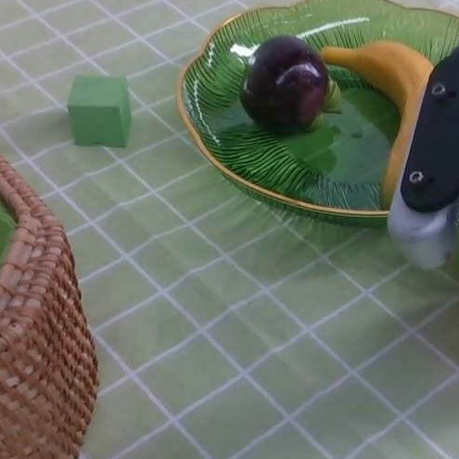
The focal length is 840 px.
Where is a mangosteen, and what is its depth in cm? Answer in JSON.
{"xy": [286, 81], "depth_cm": 58.0}
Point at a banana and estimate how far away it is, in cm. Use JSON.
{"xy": [401, 77], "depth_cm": 59.1}
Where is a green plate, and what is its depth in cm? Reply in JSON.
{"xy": [202, 133], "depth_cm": 59.1}
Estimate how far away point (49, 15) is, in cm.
72.2
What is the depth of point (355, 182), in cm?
58.4
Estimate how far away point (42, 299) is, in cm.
34.6
